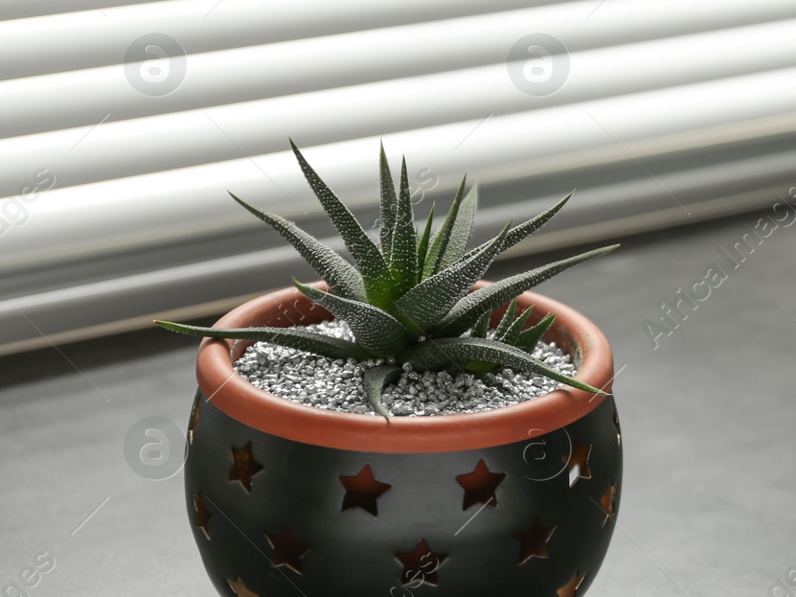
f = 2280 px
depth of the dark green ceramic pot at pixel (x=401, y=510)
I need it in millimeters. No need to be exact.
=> About 580 millimeters.
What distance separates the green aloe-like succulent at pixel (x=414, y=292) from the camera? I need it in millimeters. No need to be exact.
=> About 599 millimeters.
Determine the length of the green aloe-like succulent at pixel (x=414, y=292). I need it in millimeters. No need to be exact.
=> About 123 millimeters.
